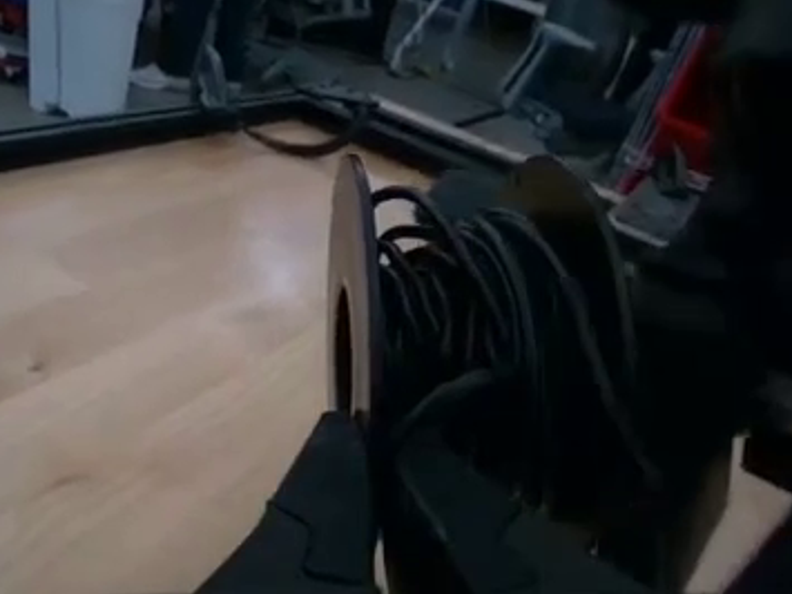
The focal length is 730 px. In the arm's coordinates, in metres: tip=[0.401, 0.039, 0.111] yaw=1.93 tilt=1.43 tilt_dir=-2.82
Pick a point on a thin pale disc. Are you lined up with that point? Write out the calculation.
Thin pale disc: pixel (353, 286)
Where the gripper would land if lowered vertically: (384, 454)
Error right in the picture: about -0.010 m
Error up in the picture: about 0.017 m
Picture right, in the arm's axes = (cos(yaw), sin(yaw)) = (cos(1.93), sin(1.93)) = (-0.352, 0.936)
Picture up, in the arm's axes = (-sin(yaw), cos(yaw)) = (-0.936, -0.352)
Move = error right * picture right + error up * picture up = -0.010 * (-0.352, 0.936) + 0.017 * (-0.936, -0.352) = (-0.012, -0.015) m
New position = tip + move = (0.401, 0.039) + (-0.012, -0.015) = (0.389, 0.024) m
Distance to move = sqrt((-0.012)^2 + (-0.015)^2) = 0.019 m
Lined up (within 0.02 m)? 0.019 < 0.02, so yes
